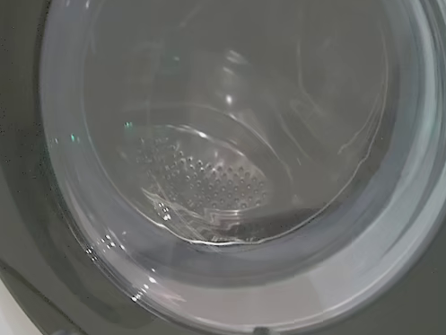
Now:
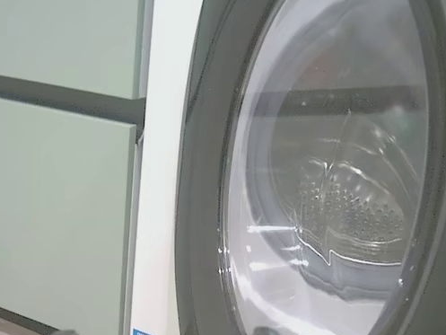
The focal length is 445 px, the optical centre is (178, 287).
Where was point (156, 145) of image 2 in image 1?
out of view
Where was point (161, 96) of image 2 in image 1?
out of view
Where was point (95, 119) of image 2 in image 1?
out of view
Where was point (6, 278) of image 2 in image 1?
out of view
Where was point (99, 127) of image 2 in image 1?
out of view
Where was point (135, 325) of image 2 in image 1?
out of view
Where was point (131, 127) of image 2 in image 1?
out of view
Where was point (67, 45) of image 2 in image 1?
out of view
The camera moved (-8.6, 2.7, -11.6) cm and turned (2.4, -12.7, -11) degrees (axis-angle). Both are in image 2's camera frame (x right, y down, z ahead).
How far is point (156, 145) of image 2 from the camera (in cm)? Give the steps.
Match in image 1: out of view, so can't triangulate
Estimated depth ≈ 57.3 cm
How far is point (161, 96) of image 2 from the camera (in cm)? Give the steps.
Match in image 1: out of view, so can't triangulate
Estimated depth ≈ 54.0 cm
